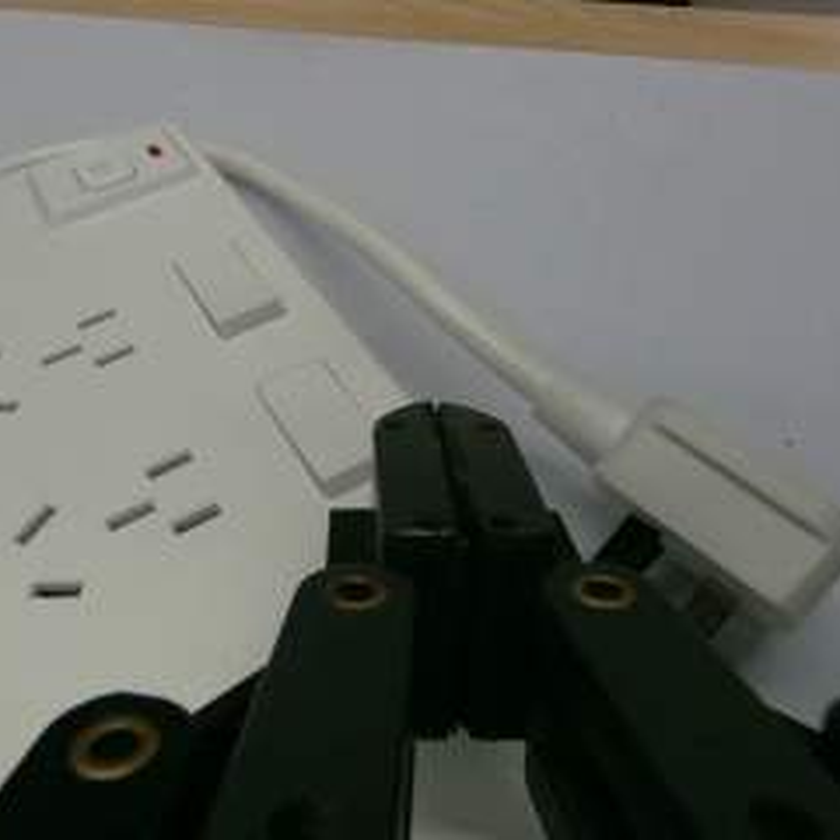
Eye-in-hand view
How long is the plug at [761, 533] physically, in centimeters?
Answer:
5.4 centimeters
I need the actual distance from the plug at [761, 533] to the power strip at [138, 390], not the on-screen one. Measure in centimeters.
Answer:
10.5 centimeters
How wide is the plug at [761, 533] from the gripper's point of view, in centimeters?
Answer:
1.6 centimeters
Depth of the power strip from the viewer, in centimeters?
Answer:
14.0 centimeters
